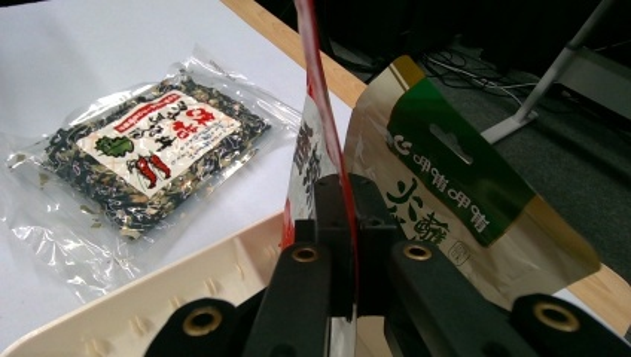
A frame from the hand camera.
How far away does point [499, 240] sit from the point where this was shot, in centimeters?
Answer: about 13.3 cm
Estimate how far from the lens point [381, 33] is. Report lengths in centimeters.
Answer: about 156.0 cm
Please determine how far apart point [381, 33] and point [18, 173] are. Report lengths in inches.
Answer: about 61.6 in
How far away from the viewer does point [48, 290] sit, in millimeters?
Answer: about 233 mm
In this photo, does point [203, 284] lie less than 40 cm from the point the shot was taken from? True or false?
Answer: true
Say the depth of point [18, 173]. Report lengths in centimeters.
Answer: about 29.0 cm
